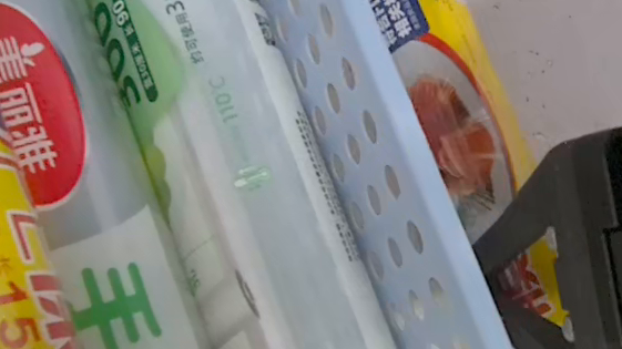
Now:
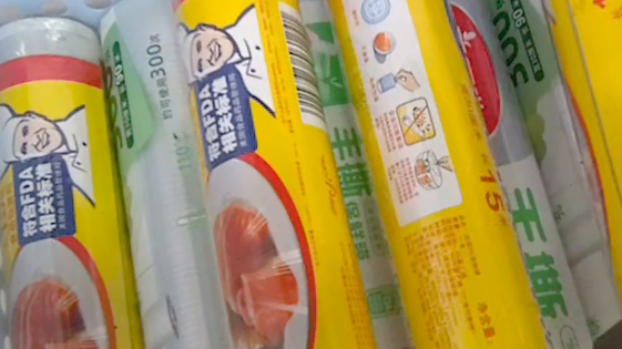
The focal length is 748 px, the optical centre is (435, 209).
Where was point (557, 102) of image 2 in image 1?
[184, 125]
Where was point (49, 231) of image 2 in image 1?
out of view
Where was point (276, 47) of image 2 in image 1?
out of view
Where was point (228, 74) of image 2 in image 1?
out of view
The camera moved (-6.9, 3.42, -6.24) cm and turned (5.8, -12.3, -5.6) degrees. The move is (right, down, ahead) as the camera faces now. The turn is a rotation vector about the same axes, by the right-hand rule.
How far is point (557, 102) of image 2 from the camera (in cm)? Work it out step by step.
In image 1: (184, 125)
Lens distortion: small, but non-square pixels can throw off triangulation
Depth by eye: about 27.8 cm
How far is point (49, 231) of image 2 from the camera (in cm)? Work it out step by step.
In image 1: out of view, so can't triangulate
Depth by eye: about 23.5 cm
